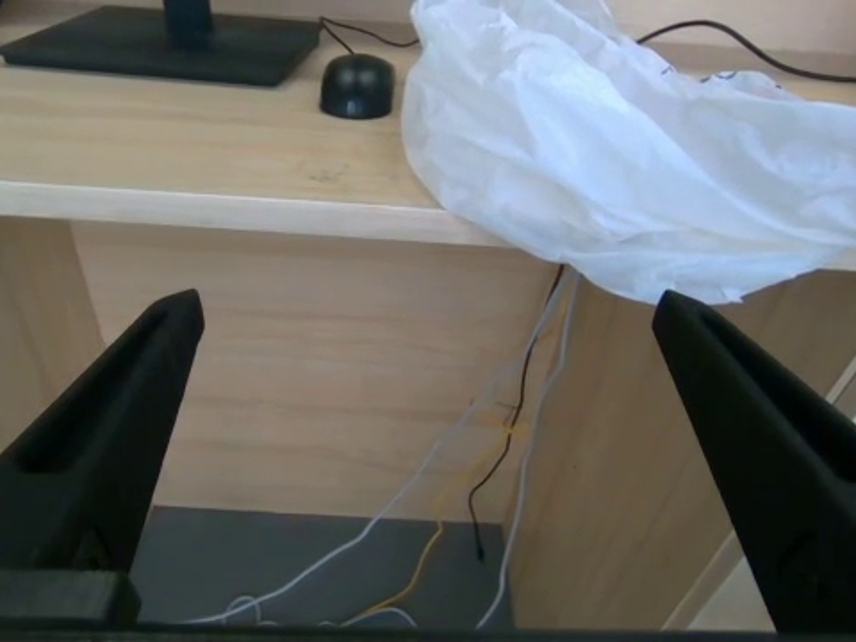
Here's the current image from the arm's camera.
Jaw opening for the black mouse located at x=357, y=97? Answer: 2.0 in
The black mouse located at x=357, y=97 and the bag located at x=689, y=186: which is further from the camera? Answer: The black mouse
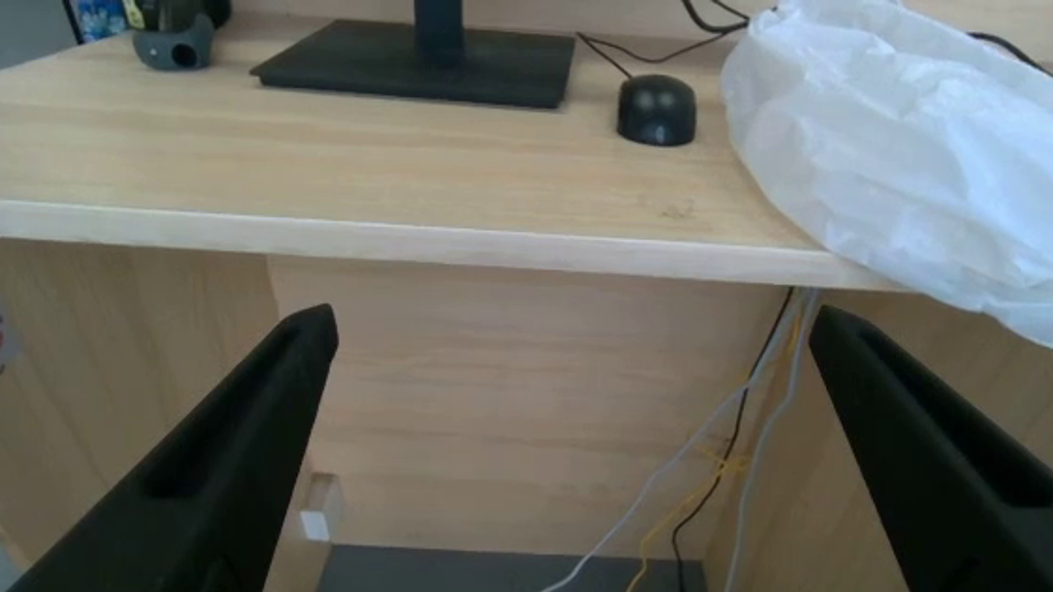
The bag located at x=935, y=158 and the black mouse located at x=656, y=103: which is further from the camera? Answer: The black mouse
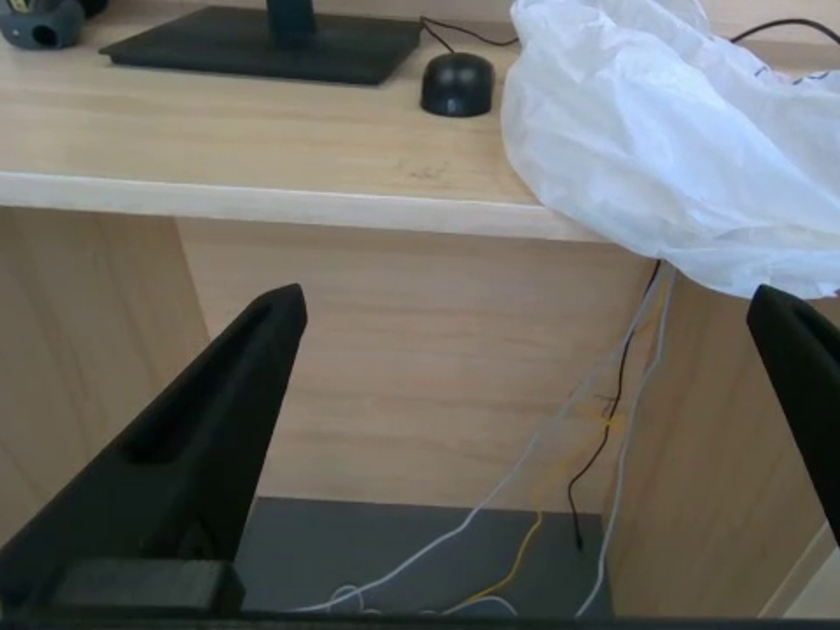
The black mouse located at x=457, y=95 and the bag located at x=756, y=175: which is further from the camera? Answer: The black mouse
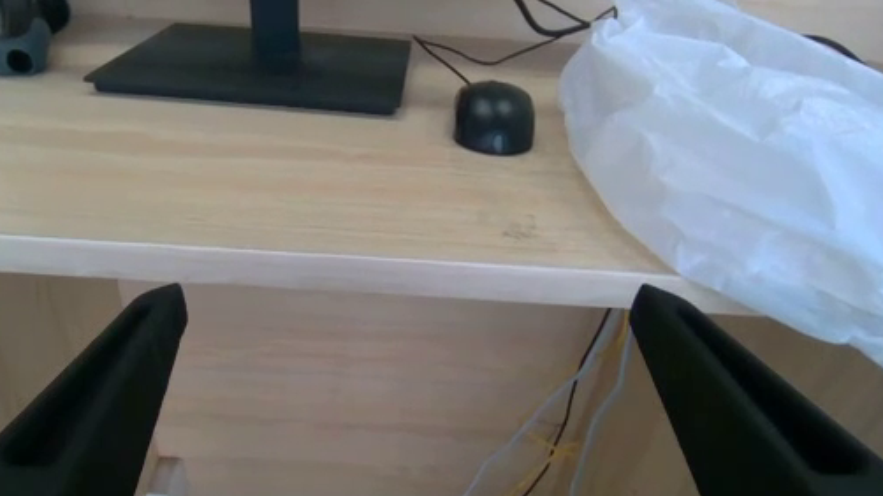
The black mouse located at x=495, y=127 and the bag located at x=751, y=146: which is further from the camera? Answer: The black mouse
